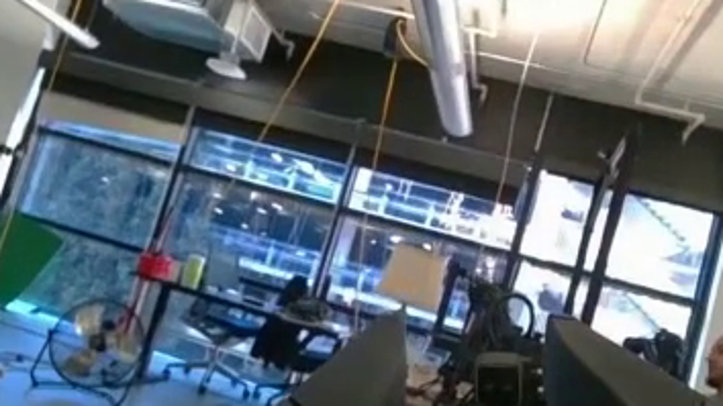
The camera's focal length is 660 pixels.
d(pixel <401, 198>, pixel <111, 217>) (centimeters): 218
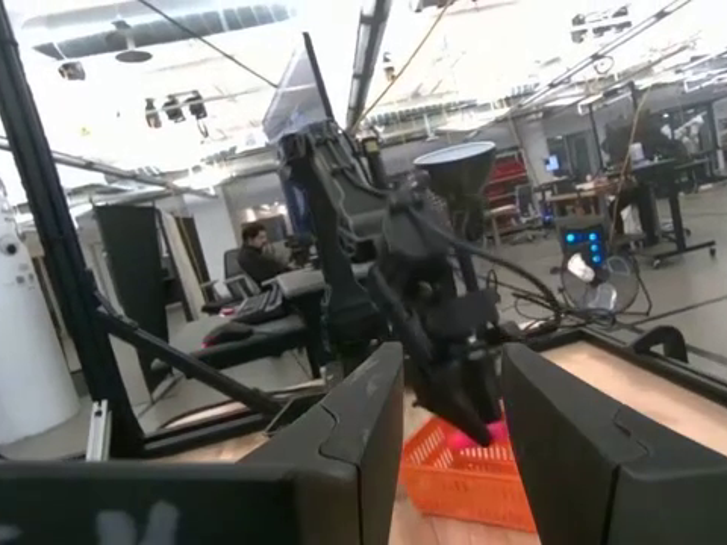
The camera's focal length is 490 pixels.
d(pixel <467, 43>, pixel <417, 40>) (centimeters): 49
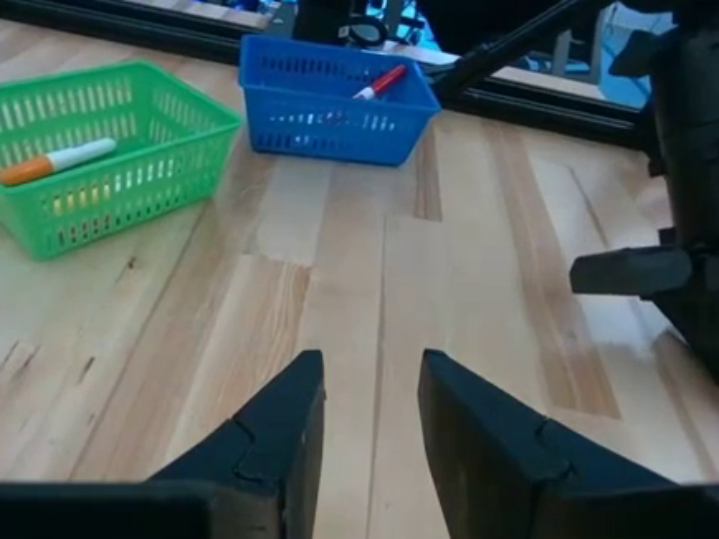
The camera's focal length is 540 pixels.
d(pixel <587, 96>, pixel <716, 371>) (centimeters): 38
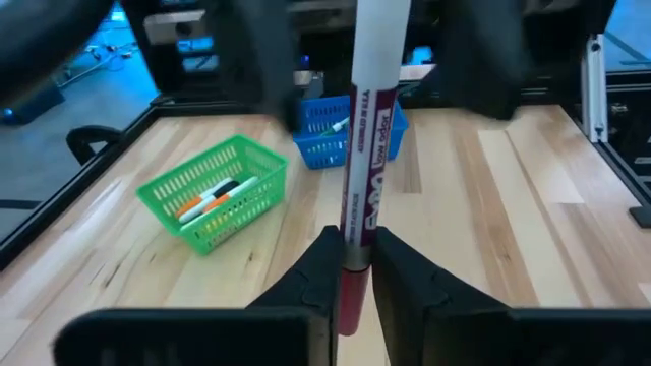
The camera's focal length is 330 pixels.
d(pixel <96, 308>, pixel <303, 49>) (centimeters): 35
